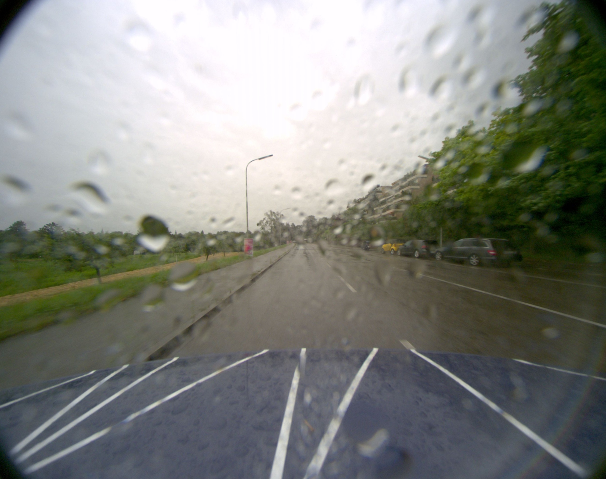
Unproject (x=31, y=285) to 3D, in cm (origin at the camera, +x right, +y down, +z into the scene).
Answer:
(-2976, 478, 2321)

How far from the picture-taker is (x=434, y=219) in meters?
19.6

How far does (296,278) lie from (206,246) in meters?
33.0

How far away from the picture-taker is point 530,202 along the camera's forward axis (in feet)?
29.8

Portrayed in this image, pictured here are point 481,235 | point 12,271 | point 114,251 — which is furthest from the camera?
point 12,271

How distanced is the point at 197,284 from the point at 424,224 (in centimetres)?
2088

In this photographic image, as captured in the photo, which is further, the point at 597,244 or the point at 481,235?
the point at 481,235

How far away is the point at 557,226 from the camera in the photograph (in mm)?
16157

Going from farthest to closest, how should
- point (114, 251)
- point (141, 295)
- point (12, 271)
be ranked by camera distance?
point (12, 271) → point (114, 251) → point (141, 295)

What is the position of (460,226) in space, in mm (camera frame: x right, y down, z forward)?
(13420, -1330, 18221)

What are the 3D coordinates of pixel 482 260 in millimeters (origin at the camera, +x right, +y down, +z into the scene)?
(9009, 935, 10751)

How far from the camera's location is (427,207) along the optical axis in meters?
20.3

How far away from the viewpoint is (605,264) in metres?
9.80

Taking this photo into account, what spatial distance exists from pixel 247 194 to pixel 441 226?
17.7 m

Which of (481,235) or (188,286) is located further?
(481,235)

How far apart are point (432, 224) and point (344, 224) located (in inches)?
1465

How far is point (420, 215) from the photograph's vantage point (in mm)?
21160

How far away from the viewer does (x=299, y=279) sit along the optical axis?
350 inches

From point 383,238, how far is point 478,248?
18845mm

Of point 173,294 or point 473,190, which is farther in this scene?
point 473,190

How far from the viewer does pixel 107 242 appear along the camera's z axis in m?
17.5

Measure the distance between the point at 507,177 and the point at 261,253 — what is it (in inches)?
789

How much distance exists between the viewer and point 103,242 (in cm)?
1867
